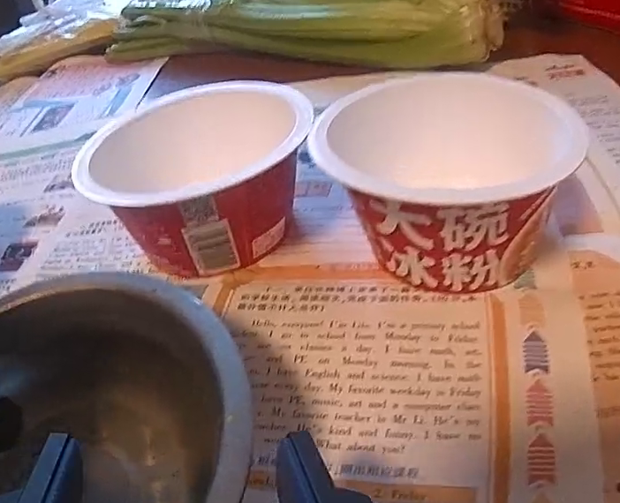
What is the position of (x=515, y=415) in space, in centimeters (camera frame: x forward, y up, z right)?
(16.3, -5.0, 6.9)

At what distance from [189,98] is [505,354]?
0.629ft

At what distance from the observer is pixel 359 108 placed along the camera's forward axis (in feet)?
0.759

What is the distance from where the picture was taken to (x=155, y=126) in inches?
10.40

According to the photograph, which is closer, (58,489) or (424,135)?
(58,489)

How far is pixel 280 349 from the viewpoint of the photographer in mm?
198

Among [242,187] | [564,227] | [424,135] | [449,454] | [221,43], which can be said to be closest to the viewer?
[449,454]

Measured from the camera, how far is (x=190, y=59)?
48.5 cm

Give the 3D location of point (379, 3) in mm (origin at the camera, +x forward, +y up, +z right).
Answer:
(359, 176, 57)

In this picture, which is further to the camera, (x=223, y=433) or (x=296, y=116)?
(x=296, y=116)

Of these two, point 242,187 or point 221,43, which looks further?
point 221,43

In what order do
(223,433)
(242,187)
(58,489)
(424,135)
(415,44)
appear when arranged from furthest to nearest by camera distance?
(415,44) → (424,135) → (242,187) → (223,433) → (58,489)

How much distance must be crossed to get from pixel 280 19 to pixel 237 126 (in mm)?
170

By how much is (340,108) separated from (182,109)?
89 millimetres

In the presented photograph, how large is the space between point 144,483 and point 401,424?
3.43 inches

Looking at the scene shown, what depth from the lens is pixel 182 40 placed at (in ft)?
1.598

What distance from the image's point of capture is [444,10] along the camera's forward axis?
0.334m

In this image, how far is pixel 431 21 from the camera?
34.1cm

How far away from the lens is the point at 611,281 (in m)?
0.197

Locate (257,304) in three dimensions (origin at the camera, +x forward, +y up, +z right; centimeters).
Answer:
(21.7, -2.1, -2.1)

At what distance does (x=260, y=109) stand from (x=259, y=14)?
19.1 centimetres

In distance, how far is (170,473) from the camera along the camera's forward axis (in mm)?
161

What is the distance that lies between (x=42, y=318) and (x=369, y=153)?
0.499 ft
